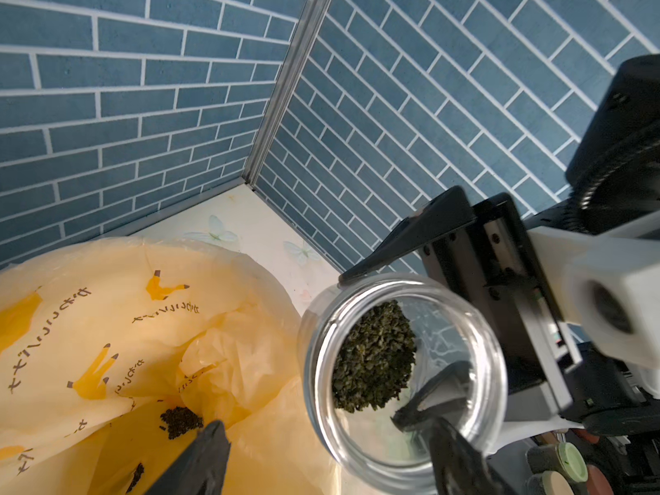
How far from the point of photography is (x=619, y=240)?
103mm

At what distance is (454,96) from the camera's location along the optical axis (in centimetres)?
58.8

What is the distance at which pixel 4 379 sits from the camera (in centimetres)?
18.0

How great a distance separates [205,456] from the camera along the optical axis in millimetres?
72

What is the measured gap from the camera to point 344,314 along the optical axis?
10.9cm

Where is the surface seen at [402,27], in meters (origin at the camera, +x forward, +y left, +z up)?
(0.579, -0.144, 0.407)

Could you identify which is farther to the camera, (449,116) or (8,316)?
(449,116)

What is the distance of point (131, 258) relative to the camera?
0.749 ft

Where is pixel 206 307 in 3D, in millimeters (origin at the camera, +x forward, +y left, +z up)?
(284, 129, -60)

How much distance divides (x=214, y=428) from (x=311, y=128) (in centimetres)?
74.5

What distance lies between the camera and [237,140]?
712 millimetres

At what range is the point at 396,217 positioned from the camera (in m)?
0.747

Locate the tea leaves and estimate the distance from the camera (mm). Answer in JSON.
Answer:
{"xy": [372, 355], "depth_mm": 158}

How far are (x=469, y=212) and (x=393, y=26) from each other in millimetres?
593

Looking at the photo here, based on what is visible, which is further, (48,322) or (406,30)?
(406,30)

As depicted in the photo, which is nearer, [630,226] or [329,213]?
[630,226]

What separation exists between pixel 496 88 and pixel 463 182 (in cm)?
17.3

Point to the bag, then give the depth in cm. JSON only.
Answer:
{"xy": [69, 300], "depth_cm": 21.6}

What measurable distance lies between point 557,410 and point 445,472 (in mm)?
111
